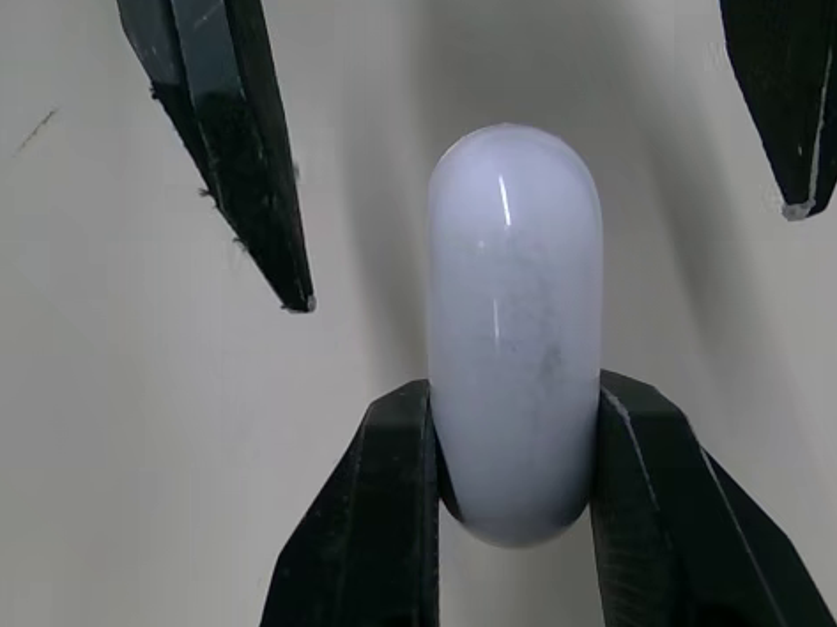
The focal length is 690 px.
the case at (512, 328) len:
0.05 m
